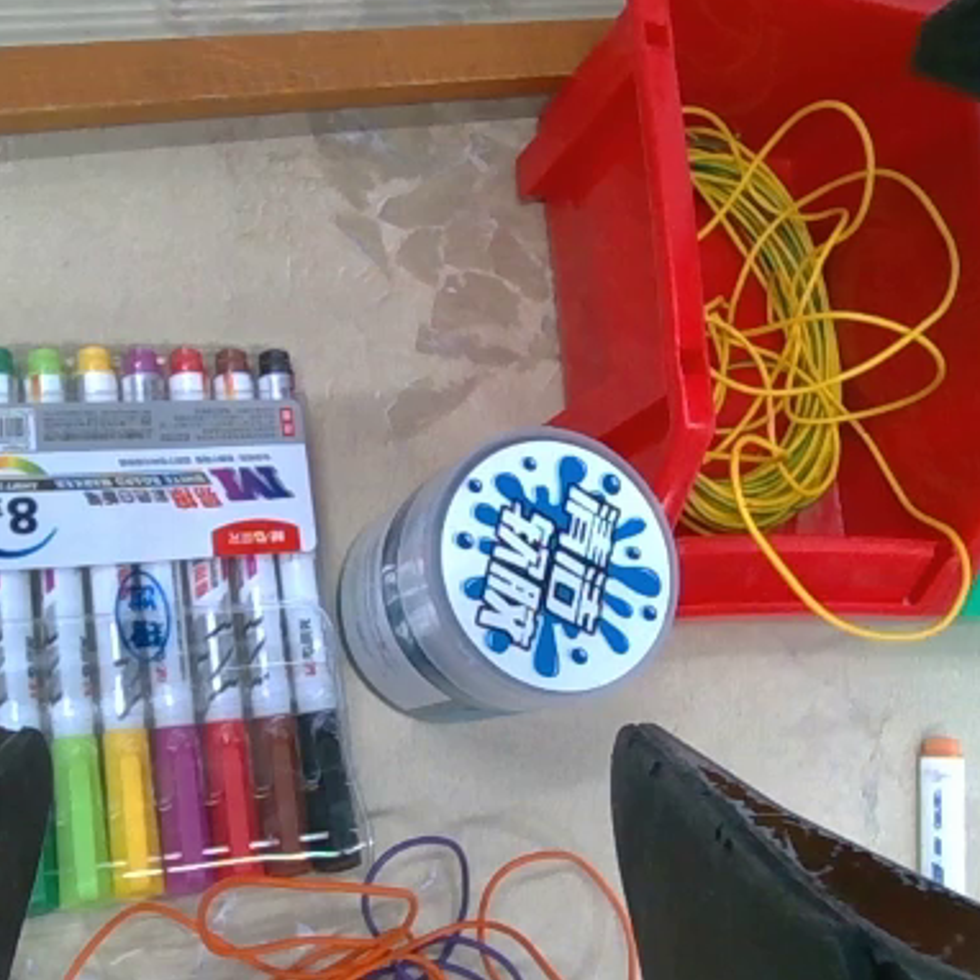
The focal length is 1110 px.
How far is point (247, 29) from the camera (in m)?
0.332
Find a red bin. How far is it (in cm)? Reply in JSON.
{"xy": [755, 34], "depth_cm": 31.7}
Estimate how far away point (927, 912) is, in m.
0.084
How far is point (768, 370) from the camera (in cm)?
36.0
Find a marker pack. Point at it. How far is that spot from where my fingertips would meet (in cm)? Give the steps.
Where the fingertips would meet: pixel (325, 751), depth ≈ 14.8 cm
Marker pack: pixel (137, 637), depth ≈ 27.4 cm
Ahead = object depth - fingertip depth = 27.4 - 14.8 = 12.6 cm
Right of the fingertips ≈ -5.3 cm
Down from the fingertips ≈ -0.7 cm
Total distance = √(ahead² + right² + down²) = √(12.6² + (-5.3)² + (-0.7)²) = 13.7 cm
